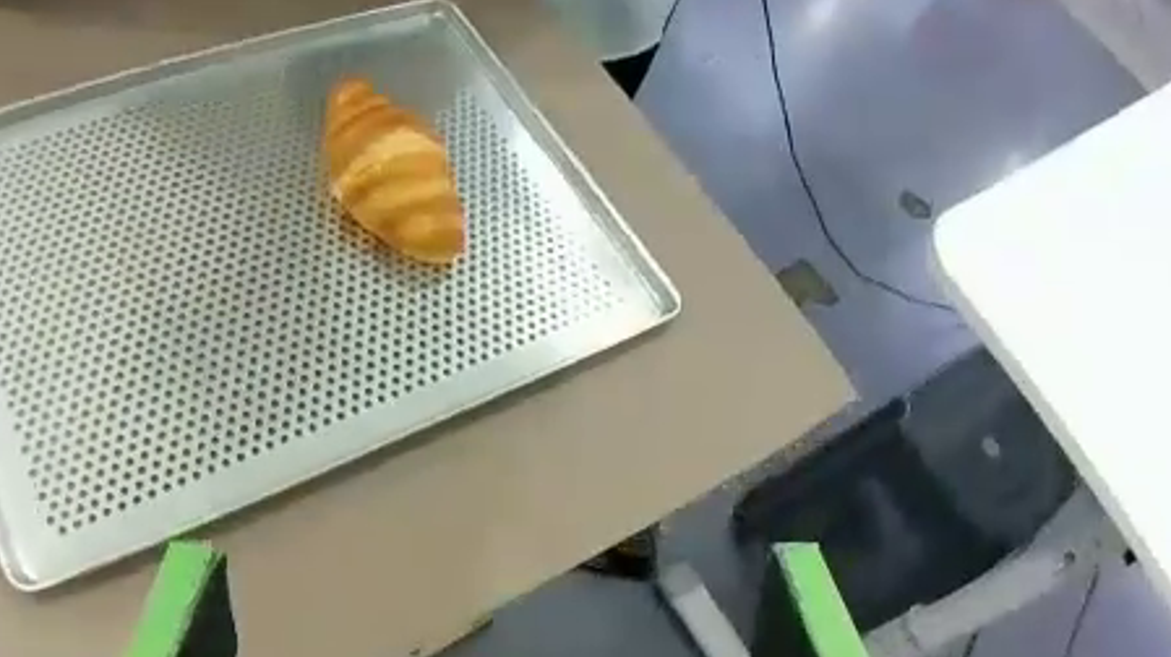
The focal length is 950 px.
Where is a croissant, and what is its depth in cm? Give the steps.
Location: (384, 157)
Opposite edges: (352, 216), (435, 133)
Size in the image = √((435 - 352)² + (216 - 133)²) = 117 px
Real size ≈ 6.9 cm
Distance = focal length · real size / size in the image = 950 · 6.9 / 117 = 56.0 cm
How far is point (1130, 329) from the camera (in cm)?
66.8
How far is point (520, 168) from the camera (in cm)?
61.5
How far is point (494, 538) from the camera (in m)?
0.472
